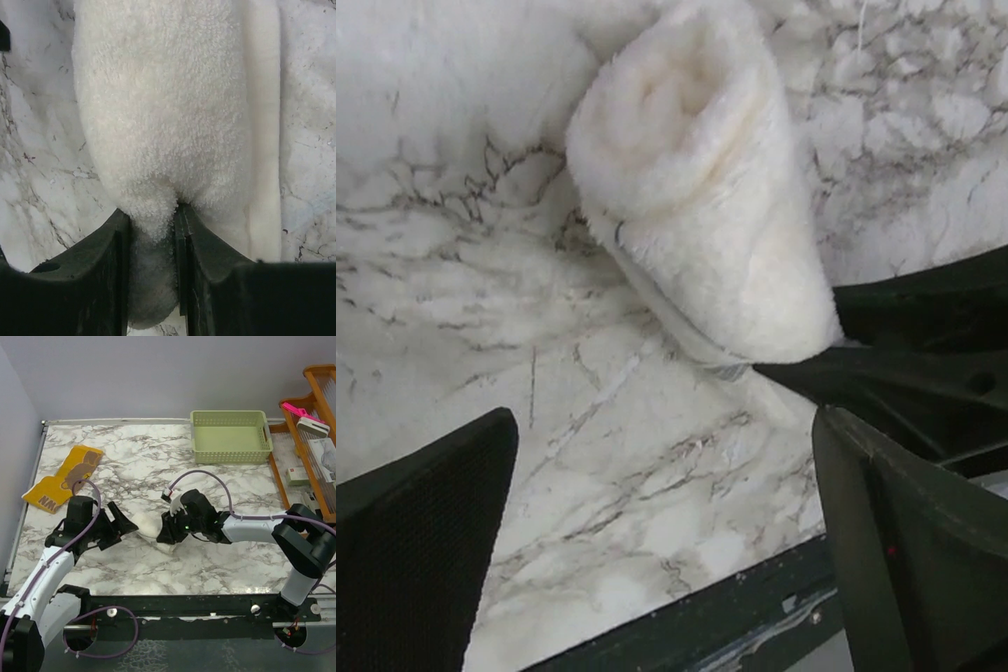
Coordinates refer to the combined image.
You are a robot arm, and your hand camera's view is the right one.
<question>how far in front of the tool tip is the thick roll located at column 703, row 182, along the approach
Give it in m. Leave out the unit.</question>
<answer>0.047</answer>
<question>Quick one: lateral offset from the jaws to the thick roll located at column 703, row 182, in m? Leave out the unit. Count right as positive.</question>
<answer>+0.010</answer>
